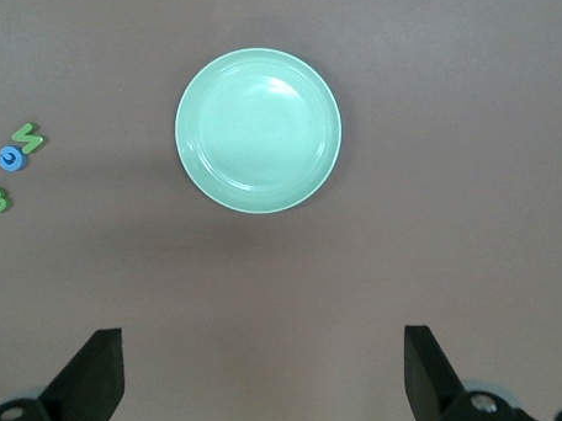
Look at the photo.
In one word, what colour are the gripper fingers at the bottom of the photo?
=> Black
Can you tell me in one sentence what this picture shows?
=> A mint green plate sits on a plain grey-brown surface, with a few small green and blue letter-like pieces at the left edge and two dark gripper fingers at the bottom.
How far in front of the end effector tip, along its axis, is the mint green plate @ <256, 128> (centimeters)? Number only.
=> 43.7
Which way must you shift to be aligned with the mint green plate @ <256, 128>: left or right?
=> left
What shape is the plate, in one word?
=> Round
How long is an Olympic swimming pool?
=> 50 metres
